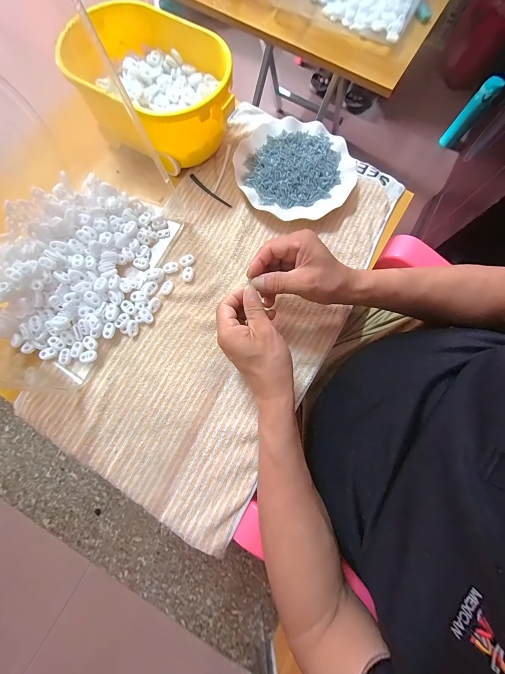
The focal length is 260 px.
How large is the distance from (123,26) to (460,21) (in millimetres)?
1522

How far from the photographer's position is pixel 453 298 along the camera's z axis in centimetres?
32.6

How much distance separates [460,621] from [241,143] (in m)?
0.554

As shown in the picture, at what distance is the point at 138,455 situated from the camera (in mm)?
334

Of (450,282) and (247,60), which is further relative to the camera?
(247,60)

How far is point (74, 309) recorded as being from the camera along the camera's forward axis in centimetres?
34.8

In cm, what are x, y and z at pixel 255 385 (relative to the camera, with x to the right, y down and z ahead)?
(0.2, 5.1, 28.2)

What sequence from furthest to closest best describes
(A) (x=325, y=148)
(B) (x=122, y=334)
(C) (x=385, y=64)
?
(C) (x=385, y=64) → (A) (x=325, y=148) → (B) (x=122, y=334)

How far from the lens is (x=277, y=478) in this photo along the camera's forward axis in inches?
10.54

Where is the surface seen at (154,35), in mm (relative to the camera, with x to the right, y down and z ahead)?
(-148, -450, 378)

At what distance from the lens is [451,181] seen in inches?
33.92

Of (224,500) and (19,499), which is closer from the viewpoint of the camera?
(224,500)

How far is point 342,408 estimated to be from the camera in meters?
0.363

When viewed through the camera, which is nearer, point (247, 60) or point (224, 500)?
point (224, 500)

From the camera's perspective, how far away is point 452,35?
1.124 m

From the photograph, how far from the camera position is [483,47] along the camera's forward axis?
1.126m

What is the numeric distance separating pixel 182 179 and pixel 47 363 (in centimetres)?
34.0

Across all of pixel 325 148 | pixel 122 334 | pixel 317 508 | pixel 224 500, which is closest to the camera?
pixel 317 508

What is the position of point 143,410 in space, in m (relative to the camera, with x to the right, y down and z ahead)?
(-0.145, 0.096, 0.344)

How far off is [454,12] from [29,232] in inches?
70.32

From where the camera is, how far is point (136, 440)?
0.336 metres

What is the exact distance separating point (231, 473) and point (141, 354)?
195 millimetres

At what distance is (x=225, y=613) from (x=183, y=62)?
3.938 feet
